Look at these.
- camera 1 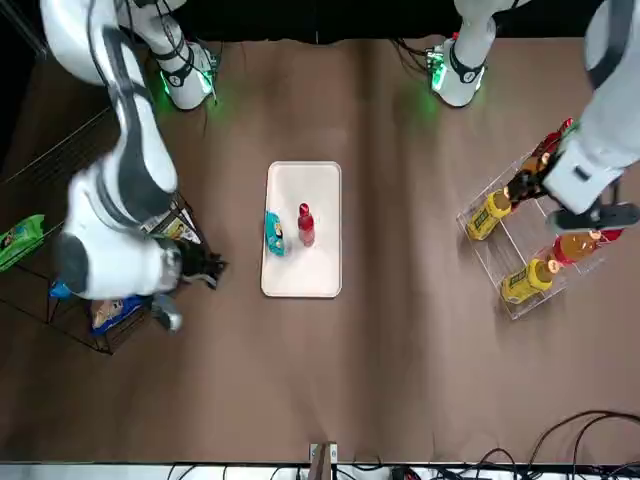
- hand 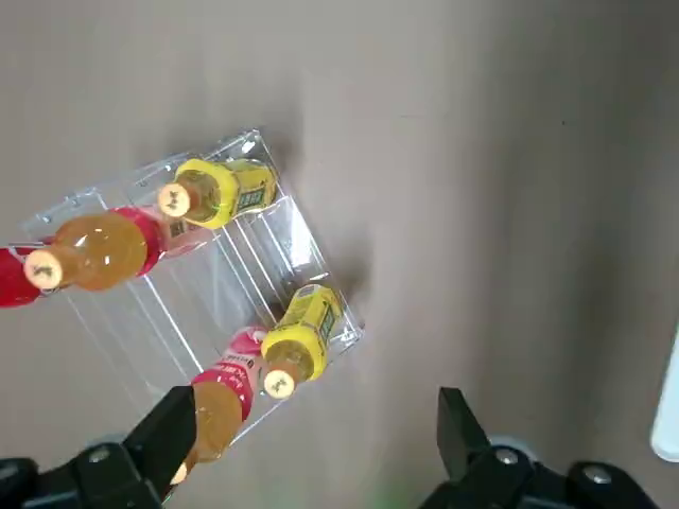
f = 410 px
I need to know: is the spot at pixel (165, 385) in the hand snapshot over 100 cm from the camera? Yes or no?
No.
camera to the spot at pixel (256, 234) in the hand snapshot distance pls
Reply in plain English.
The distance between the lens and the spot at pixel (256, 234) in the hand snapshot is 57.5 cm.
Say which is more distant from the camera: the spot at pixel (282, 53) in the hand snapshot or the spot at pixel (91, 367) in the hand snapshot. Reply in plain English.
Of the spot at pixel (282, 53) in the hand snapshot and the spot at pixel (91, 367) in the hand snapshot, the one farther from the camera is the spot at pixel (91, 367) in the hand snapshot.
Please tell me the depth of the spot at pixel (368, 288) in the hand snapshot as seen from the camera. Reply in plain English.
Judging by eye, the spot at pixel (368, 288) in the hand snapshot is 57.3 cm from the camera.
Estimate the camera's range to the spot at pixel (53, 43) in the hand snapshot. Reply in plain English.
The spot at pixel (53, 43) in the hand snapshot has a depth from the camera of 54.6 cm.
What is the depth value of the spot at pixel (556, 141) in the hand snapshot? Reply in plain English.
The spot at pixel (556, 141) in the hand snapshot appears at a camera distance of 49.9 cm.
